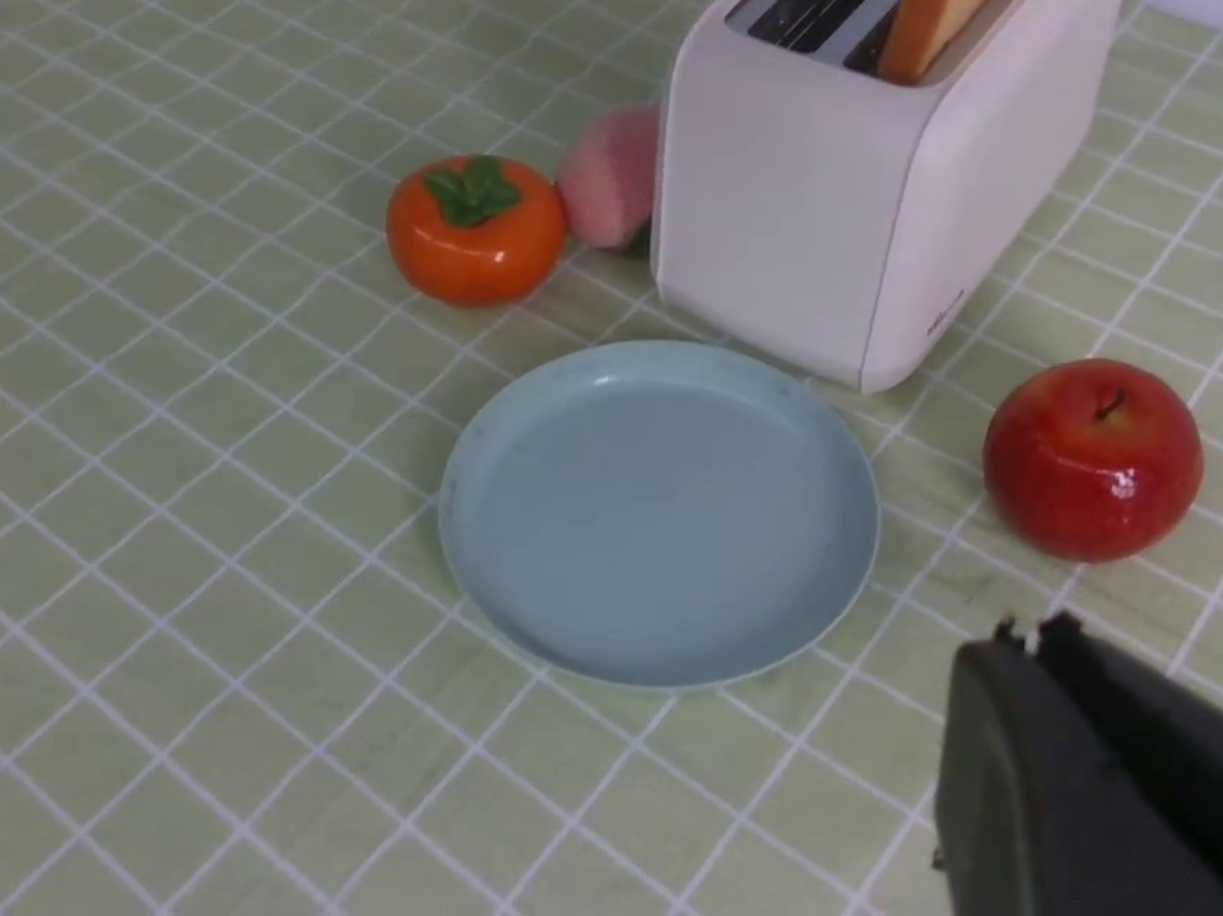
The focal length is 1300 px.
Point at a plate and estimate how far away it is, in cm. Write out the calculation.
Location: (661, 517)
Edges: (440, 515), (879, 515)
Size in pixels = 879 - 440 = 439 px
Actual size ≈ 18.8 cm
Depth = focal length · actual size / size in pixels = 1300 · 18.8 / 439 = 55.7 cm
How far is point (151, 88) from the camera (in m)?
0.836
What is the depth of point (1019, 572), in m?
0.548
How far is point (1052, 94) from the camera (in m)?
0.570
